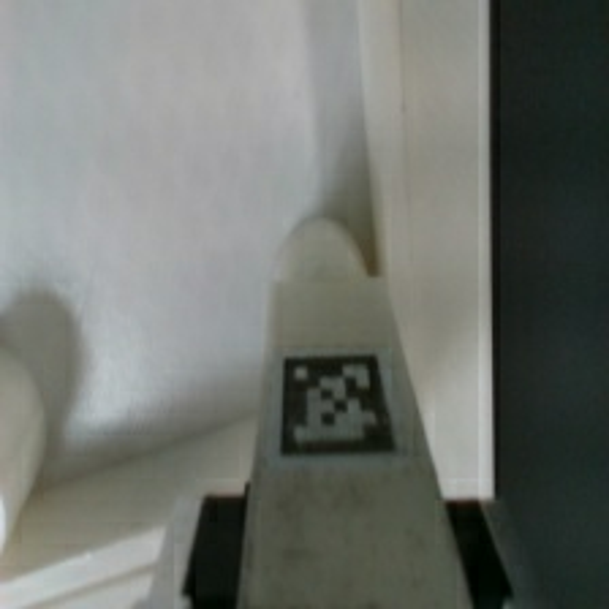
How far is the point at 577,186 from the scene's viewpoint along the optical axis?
0.141 m

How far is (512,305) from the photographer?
150mm

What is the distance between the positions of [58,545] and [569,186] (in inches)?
7.08

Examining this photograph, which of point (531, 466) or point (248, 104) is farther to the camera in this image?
point (531, 466)

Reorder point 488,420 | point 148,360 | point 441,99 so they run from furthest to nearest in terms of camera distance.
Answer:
point 148,360 > point 488,420 > point 441,99

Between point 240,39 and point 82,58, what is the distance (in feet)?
0.152

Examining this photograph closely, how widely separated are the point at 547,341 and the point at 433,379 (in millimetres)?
58

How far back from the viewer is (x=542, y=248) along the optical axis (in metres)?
0.145

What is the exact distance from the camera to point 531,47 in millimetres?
130

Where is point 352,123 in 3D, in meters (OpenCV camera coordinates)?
(0.013, -0.031, 0.132)

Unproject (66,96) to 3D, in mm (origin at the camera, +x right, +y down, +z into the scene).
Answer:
(-72, -34, 128)

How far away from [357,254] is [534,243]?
6.1cm

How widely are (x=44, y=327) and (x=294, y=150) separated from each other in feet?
0.297

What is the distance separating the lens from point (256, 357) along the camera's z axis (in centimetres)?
14.9

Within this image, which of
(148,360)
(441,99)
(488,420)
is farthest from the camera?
(148,360)

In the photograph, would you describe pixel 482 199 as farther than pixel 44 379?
No

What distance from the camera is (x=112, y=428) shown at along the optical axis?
6.04 inches

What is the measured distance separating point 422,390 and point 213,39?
8.4cm

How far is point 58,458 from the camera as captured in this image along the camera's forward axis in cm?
15.5

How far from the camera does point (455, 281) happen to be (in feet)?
0.381

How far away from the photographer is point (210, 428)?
0.508 ft

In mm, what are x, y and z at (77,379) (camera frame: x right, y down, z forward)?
(-80, 15, 149)

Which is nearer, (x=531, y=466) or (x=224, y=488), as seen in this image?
(x=224, y=488)
